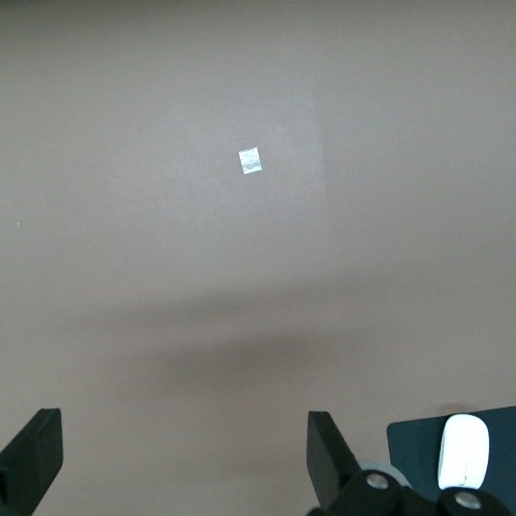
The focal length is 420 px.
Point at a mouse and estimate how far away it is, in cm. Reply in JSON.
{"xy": [464, 445], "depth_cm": 54.3}
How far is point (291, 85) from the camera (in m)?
0.523
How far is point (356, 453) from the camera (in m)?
0.572
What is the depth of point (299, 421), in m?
0.573
